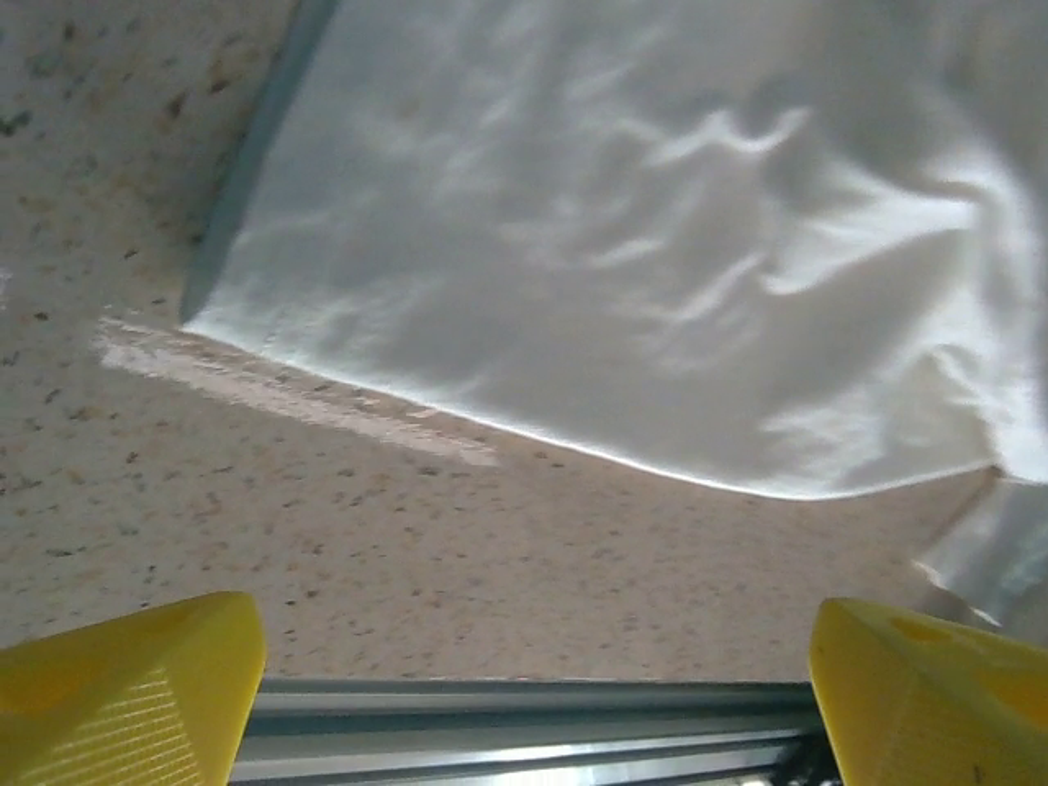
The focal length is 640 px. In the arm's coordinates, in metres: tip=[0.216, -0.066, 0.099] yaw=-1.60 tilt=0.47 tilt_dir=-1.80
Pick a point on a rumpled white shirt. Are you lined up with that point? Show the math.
Rumpled white shirt: pixel (655, 244)
Spot straight below the gripper: (377, 358)
Error right in the image ≈ 0.081 m
Error up in the image ≈ 0.017 m
Image right, in the arm's axes = (cos(yaw), sin(yaw)) = (cos(-1.60), sin(-1.60)) = (-0.029, -1.000)
Image up, in the arm's axes = (-sin(yaw), cos(yaw)) = (1.000, -0.029)
Move = error right × image right + error up × image up = 0.081 × (-0.029, -1.000) + 0.017 × (1.000, -0.029) = (0.015, -0.081) m
Target = tip + move = (0.216, -0.066) + (0.015, -0.081) = (0.231, -0.147) m
Distance to move = √(0.015² + (-0.081)²) = 0.082 m
Lined up (within 0.02 m)? 0.082 ≥ 0.02, so no
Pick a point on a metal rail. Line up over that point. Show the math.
Metal rail: pixel (524, 721)
Spot straight below the gripper: (377, 358)
Error right in the image ≈ 0.042 m
Error up in the image ≈ -0.199 m
Image right, in the arm's axes = (cos(yaw), sin(yaw)) = (cos(-1.60), sin(-1.60)) = (-0.029, -1.000)
Image up, in the arm's axes = (-sin(yaw), cos(yaw)) = (1.000, -0.029)
Move = error right × image right + error up × image up = 0.042 × (-0.029, -1.000) + (-0.199) × (1.000, -0.029) = (-0.200, -0.036) m
Target = tip + move = (0.216, -0.066) + (-0.200, -0.036) = (0.016, -0.102) m
Distance to move = √((-0.200)² + (-0.036)²) = 0.203 m
Lined up before moving (within 0.02 m)? 0.203 ≥ 0.02, so no
